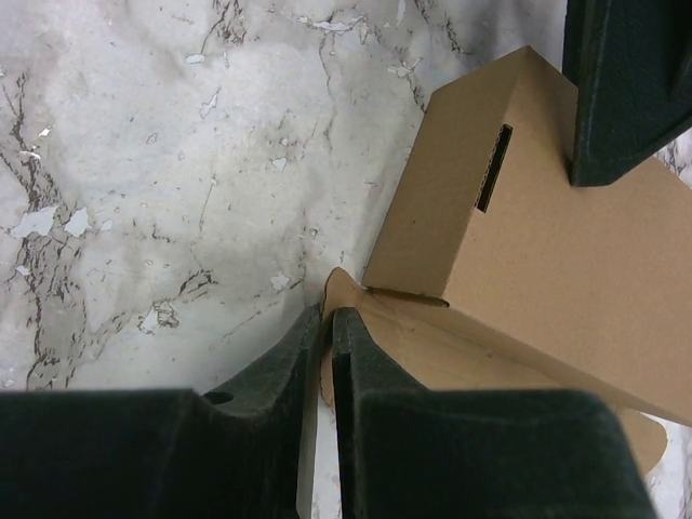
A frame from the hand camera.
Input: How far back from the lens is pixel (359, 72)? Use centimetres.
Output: approx. 17.1 centimetres
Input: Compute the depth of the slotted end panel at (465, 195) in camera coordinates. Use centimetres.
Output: approx. 13.8 centimetres
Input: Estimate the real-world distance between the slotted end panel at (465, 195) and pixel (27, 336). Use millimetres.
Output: approx. 143 millimetres
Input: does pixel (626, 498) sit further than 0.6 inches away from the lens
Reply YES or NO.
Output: YES
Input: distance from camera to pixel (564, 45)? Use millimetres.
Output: approx. 187 millimetres
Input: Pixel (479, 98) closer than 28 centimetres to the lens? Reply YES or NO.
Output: YES
